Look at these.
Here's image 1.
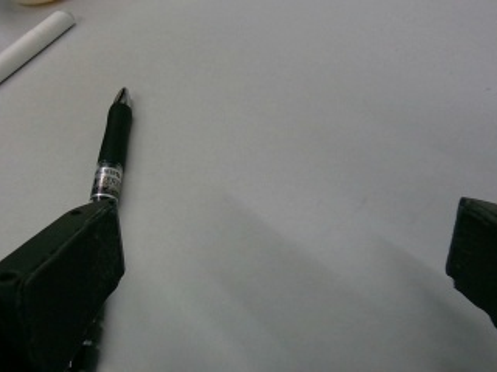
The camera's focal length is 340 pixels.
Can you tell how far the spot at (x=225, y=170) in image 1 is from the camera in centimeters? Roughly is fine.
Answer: 15 cm
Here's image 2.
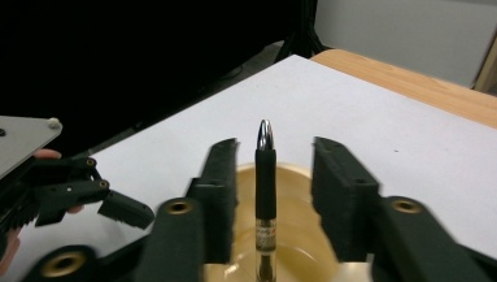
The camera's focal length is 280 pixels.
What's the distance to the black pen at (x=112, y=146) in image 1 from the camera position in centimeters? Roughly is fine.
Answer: 16 cm
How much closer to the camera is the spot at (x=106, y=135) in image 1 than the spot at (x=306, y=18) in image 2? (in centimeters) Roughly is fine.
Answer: 118 cm
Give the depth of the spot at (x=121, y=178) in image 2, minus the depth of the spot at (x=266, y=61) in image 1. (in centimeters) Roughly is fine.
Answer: 13 cm
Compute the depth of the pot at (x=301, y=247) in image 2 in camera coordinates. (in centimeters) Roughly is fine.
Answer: 20 cm
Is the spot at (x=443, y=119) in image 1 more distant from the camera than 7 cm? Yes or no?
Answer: Yes
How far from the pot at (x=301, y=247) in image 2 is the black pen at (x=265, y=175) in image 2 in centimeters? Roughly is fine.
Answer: 9 cm
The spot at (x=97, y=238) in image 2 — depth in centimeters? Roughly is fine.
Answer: 26 cm
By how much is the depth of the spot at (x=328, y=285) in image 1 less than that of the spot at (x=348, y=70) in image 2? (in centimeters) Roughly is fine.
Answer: 34 cm
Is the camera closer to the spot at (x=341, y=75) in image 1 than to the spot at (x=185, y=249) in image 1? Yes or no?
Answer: No
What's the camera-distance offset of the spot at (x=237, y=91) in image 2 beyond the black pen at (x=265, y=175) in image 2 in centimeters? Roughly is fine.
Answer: 27 cm
